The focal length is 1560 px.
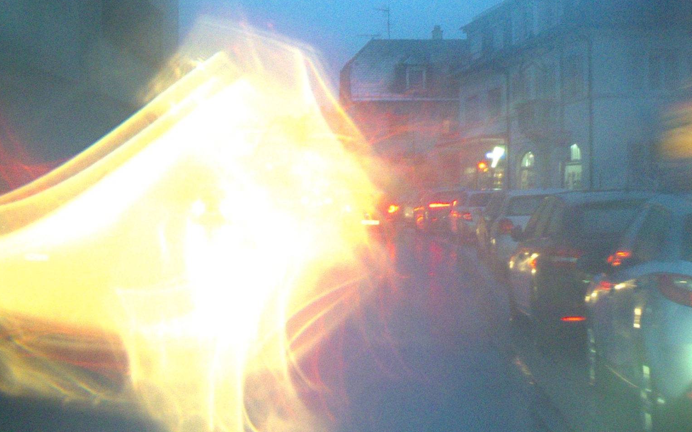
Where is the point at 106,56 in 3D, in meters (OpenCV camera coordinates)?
(-5.57, -3.70, 36.23)

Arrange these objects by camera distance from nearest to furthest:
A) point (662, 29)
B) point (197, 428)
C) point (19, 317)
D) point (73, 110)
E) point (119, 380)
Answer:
point (197, 428) < point (119, 380) < point (19, 317) < point (73, 110) < point (662, 29)

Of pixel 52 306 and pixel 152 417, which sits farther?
pixel 52 306

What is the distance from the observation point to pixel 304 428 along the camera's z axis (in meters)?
9.85

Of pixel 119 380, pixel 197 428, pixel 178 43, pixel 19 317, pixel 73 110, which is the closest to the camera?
pixel 197 428

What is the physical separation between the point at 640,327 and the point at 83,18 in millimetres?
26519

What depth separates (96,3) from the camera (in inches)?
1423

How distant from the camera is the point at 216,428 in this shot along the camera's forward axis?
9.97 meters

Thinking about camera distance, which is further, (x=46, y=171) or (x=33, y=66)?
(x=46, y=171)

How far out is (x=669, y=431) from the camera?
872 centimetres

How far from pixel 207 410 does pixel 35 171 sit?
86.2ft

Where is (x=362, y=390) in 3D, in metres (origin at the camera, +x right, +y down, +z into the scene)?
(0.13, 1.32, 11.83)

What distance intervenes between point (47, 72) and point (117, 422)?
21.2 metres

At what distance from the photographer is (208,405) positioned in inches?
432

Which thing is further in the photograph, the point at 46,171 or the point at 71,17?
the point at 46,171

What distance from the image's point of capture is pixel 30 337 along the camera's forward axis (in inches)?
1072

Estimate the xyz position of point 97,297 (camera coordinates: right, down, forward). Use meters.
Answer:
(-4.38, 1.43, 27.60)

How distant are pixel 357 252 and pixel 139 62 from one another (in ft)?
33.2

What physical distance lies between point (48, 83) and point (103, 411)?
20196mm

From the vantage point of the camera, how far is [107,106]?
119 feet

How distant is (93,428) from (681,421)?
12.2 ft

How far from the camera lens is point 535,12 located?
67613mm

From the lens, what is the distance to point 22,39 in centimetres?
2791
